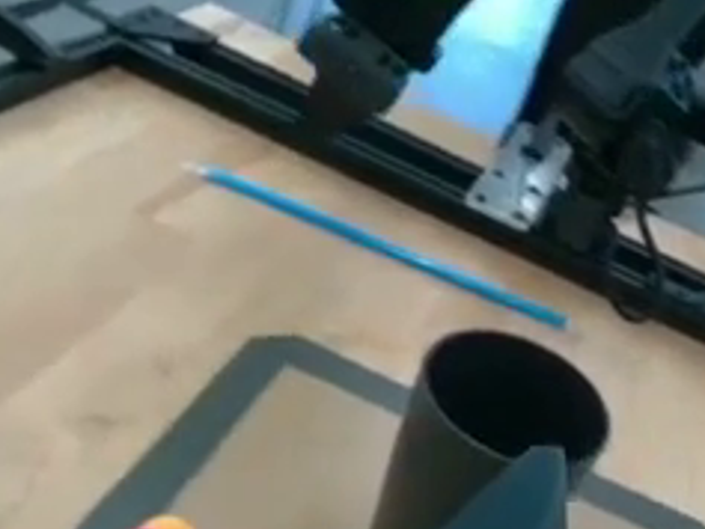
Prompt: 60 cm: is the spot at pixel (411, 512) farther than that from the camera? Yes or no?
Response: no

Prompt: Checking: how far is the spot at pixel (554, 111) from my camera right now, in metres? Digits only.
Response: 0.697

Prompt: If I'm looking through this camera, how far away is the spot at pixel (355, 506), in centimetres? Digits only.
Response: 47.1

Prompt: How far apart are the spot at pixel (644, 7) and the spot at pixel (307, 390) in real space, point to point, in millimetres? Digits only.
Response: 623

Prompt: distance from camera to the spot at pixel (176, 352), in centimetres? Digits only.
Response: 52.9

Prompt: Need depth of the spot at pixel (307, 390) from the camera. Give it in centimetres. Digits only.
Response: 53.0

